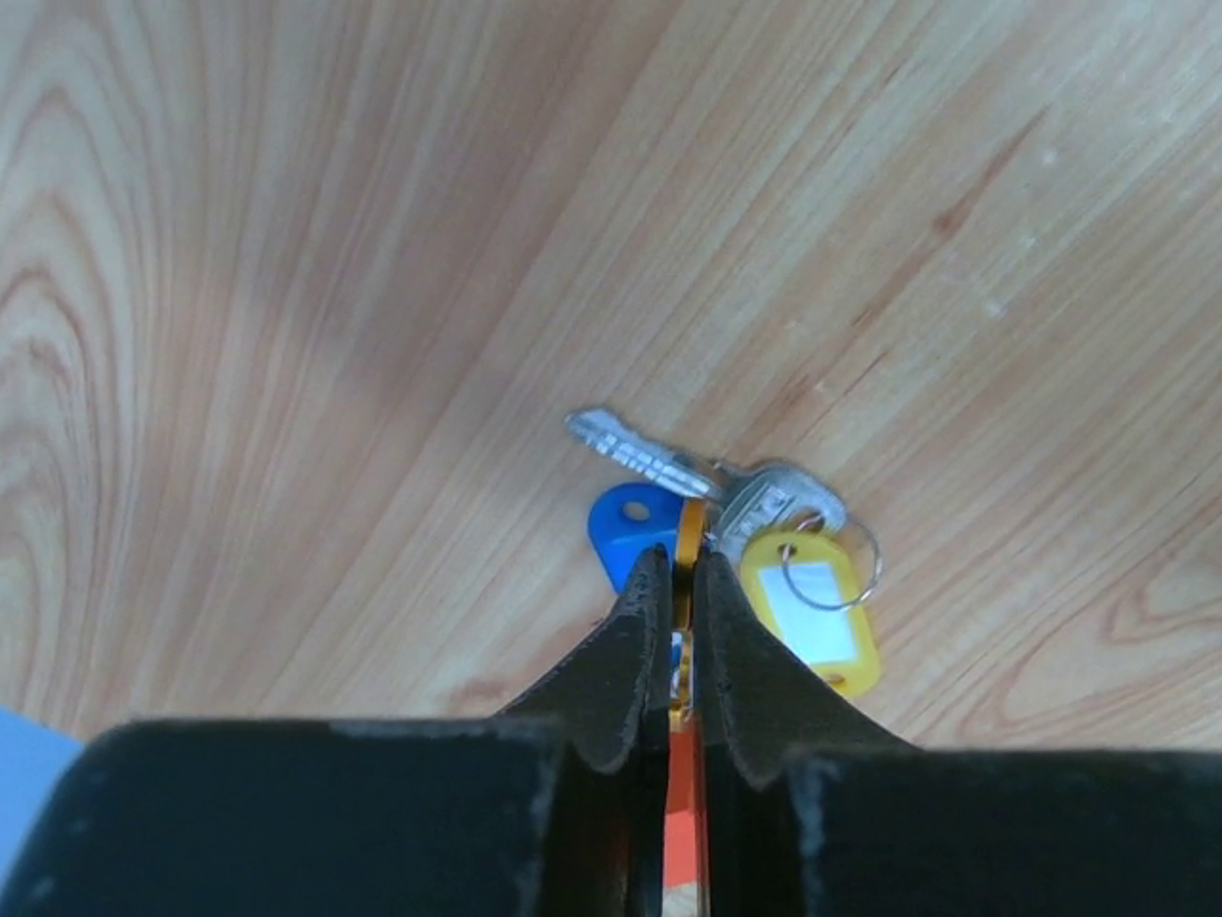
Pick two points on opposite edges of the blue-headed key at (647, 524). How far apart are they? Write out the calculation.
Actual span ~ 2.0 cm
Edge pixels: (594, 551), (682, 507)
Span in the image = sqrt((682 - 594)**2 + (551 - 507)**2) = 98 px
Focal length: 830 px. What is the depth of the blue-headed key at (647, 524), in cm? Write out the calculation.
Distance = focal length * actual span / span in the image = 830 * 2.0 / 98 = 16.9 cm
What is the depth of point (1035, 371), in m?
0.133
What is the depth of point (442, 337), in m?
0.146
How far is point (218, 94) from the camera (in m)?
0.126
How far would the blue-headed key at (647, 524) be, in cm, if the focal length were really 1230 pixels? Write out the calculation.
Distance = focal length * actual span / span in the image = 1230 * 2.0 / 98 = 25.1 cm
